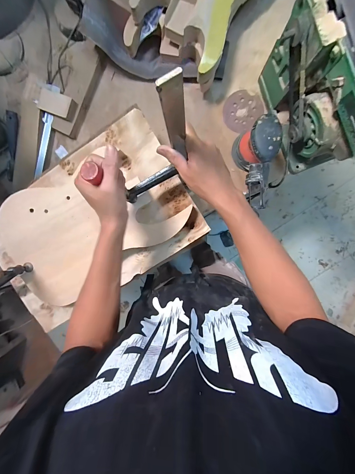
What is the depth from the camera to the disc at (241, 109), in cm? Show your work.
Edge pixels: (257, 94), (228, 128)
Real size across the view ≈ 13.3 cm
Size in the image = √((257 - 228)² + (128 - 94)²) = 45 px
Focal length ≈ 210 px
Distance from the camera = focal length · real size / size in the image = 210 · 13.3 / 45 = 62.1 cm
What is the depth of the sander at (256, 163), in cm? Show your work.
Edge pixels: (273, 112), (248, 201)
Real size across the view ≈ 25.2 cm
Size in the image = √((273 - 248)² + (201 - 112)²) = 92 px
Distance from the camera = focal length · real size / size in the image = 210 · 25.2 / 92 = 57.5 cm
